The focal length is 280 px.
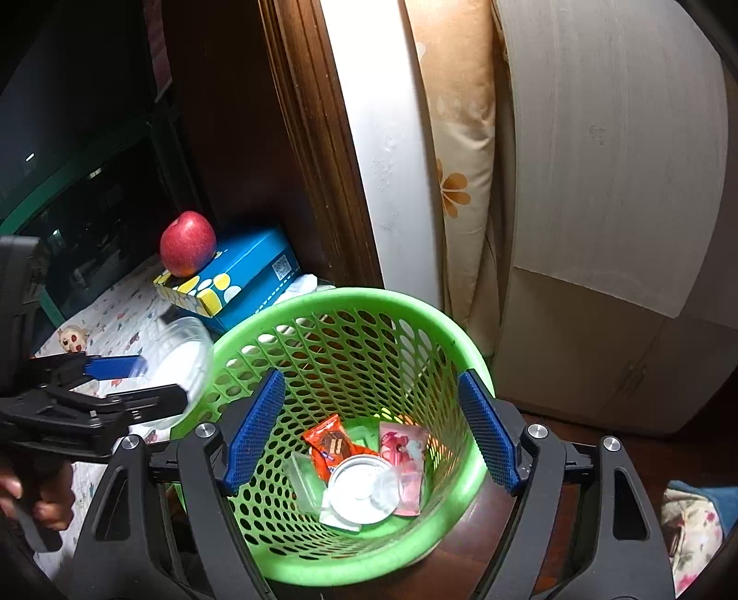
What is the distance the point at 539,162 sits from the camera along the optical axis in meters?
0.323

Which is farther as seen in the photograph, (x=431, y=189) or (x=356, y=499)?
(x=431, y=189)

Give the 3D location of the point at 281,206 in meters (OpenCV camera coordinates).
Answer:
(-0.120, -0.122, 0.353)

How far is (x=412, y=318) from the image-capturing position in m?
0.259

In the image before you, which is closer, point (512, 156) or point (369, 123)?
point (369, 123)

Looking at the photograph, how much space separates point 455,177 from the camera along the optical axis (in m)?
0.499

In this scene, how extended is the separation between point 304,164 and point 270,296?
0.600 feet

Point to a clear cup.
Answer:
(387, 488)

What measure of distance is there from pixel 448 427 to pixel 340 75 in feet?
1.462

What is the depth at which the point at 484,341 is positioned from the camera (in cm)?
82.8

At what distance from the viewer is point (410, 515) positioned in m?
0.276

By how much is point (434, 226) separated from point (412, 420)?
459mm

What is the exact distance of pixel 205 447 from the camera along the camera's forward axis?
0.064m

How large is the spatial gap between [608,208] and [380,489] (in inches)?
19.60

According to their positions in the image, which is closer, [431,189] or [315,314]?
[315,314]

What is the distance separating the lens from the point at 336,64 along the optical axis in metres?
0.288

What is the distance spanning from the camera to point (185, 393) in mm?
132

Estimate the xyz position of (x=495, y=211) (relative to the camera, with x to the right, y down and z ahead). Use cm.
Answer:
(29.3, -20.6, 60.8)
